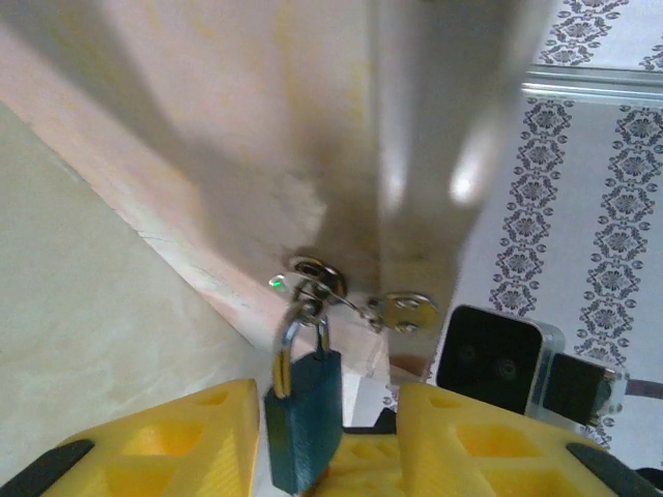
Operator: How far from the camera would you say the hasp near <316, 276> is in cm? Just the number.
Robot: 8.8
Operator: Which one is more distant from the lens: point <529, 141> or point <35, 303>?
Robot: point <529, 141>
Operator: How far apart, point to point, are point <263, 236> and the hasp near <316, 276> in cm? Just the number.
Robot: 1.4
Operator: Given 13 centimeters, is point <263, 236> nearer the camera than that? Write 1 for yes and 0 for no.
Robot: 1
